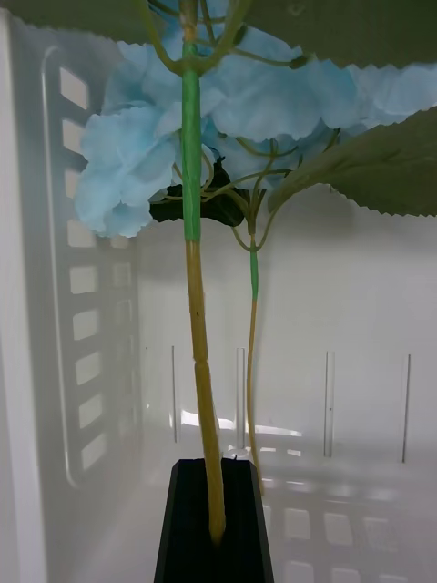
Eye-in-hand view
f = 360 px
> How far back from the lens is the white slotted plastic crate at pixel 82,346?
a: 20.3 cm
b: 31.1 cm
a: 20.3 cm
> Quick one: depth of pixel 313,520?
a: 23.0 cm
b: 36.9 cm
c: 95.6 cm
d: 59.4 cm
a: 23.0 cm
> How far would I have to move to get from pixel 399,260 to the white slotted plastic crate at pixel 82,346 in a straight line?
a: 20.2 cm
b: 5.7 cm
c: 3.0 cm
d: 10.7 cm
a: 20.2 cm
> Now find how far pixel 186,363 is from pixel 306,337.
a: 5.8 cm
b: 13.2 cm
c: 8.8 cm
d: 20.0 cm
c: 8.8 cm
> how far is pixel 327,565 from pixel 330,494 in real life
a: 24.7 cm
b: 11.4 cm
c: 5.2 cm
c: 5.2 cm
